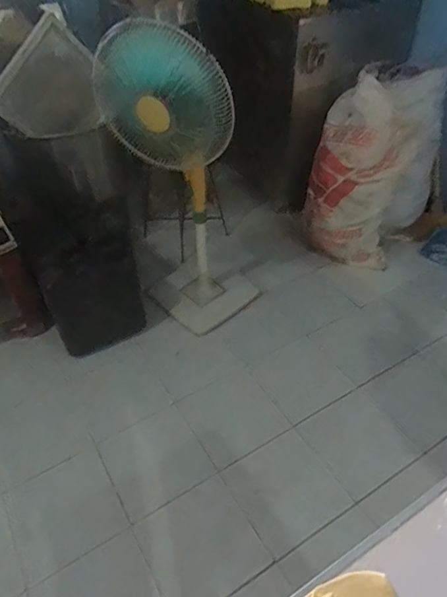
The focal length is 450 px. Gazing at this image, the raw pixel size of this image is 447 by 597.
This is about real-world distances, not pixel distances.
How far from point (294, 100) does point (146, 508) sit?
5.776 feet

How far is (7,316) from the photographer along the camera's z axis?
1.841 m

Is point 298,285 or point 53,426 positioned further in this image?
point 298,285

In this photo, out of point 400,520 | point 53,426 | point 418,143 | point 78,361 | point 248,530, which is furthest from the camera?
point 418,143

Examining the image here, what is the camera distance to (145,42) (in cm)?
124.2

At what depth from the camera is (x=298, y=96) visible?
2.006 meters

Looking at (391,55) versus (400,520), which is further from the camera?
(391,55)

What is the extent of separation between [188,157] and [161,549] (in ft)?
3.872

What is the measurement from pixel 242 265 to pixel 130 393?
788mm

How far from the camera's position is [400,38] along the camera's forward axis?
1965 millimetres

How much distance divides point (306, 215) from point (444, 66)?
0.860 metres

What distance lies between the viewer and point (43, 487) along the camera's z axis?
1.424m

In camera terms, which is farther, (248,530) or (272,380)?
(272,380)

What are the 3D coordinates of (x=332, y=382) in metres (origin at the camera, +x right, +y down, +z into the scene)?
(0.416, 0.321, 1.707)

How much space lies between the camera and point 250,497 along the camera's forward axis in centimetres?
139.8

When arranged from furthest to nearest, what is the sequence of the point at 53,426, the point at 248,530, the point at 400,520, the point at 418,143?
the point at 418,143 → the point at 53,426 → the point at 248,530 → the point at 400,520

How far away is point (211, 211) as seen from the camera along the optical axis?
2360 mm

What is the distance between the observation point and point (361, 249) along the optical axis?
207.4 cm

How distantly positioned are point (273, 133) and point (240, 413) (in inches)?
55.38

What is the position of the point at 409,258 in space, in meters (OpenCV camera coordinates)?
(0.928, -0.199, 2.229)

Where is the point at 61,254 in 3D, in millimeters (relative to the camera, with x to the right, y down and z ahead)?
(-674, -183, 1863)

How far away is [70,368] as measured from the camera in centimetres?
177.9

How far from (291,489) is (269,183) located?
1.485 m
